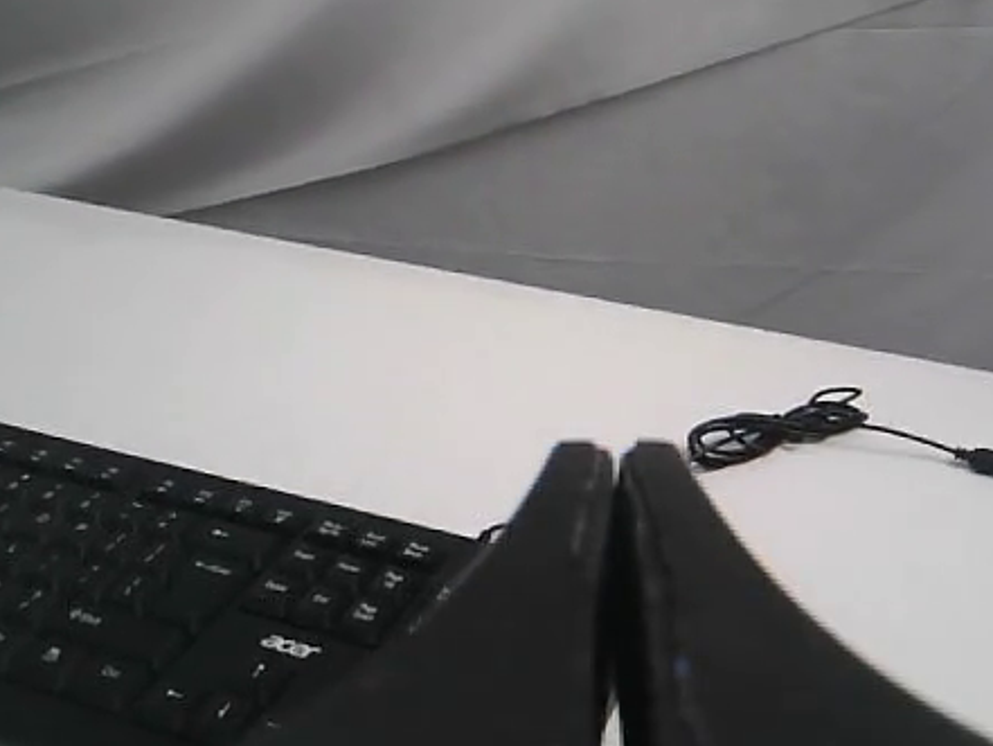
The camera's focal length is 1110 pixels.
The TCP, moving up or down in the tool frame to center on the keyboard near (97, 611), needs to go 0.179 meters down.
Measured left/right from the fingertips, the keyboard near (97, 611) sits 0.177 meters left.
